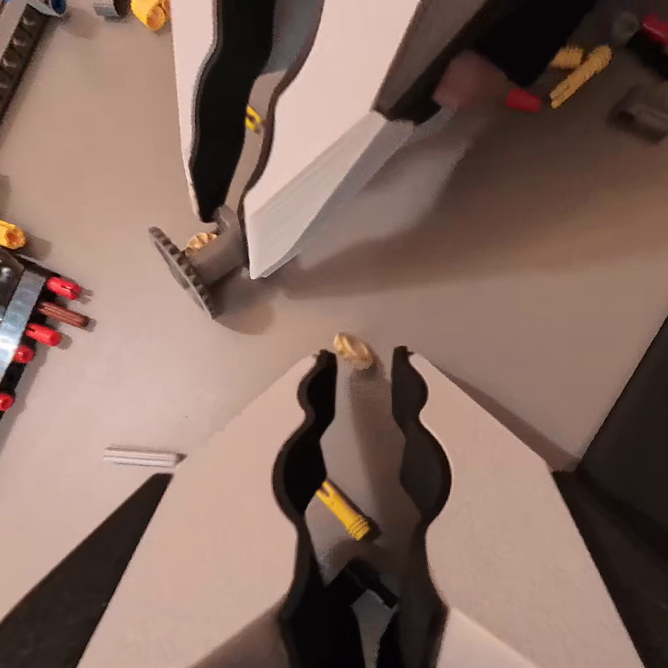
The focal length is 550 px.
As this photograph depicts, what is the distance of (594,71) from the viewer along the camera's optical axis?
0.17m

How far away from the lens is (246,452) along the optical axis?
99mm

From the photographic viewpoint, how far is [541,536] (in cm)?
7.7

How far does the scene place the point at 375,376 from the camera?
6.28 inches

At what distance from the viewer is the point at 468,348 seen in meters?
0.16

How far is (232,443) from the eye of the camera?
10.2cm

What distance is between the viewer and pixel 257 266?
157 millimetres

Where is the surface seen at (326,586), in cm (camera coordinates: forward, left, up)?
(14.3, 0.2, -7.1)

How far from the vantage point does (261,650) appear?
62mm

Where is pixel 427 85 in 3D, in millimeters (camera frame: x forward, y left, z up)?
(112, -18, 45)

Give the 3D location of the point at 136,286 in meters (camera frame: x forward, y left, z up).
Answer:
(0.183, 0.062, 0.013)

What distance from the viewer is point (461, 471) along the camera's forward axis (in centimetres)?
9.2

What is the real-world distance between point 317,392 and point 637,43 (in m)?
0.14
